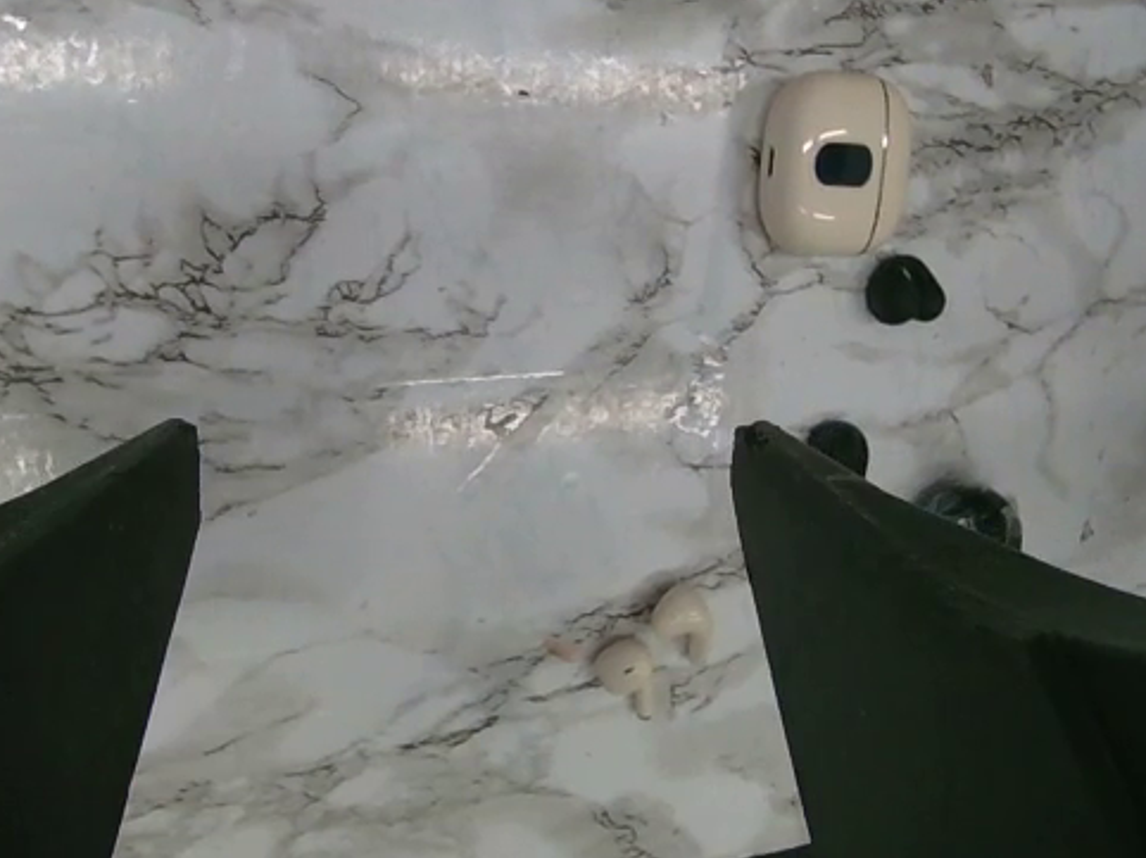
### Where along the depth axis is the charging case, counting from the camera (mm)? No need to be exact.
262 mm.

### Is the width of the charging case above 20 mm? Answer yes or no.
Yes.

